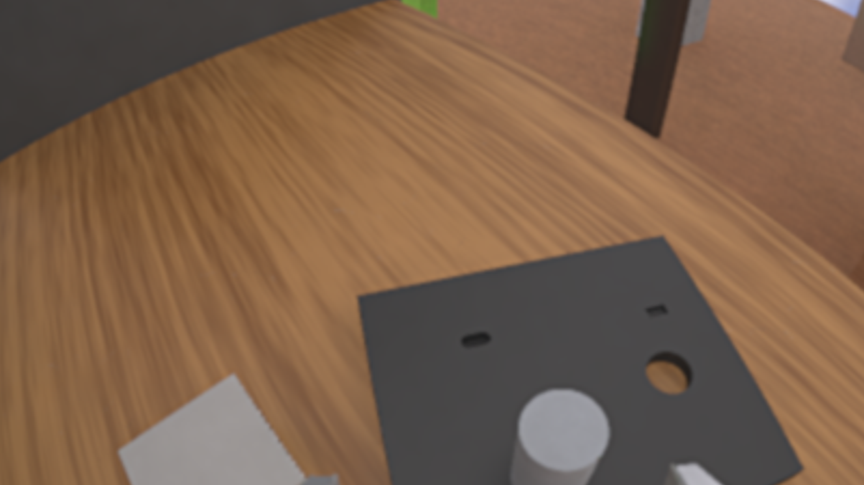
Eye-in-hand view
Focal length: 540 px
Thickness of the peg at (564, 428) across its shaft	32 mm
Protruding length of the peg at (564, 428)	47 mm
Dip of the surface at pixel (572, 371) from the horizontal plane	0 deg
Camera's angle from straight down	45 deg
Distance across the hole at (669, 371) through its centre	24 mm
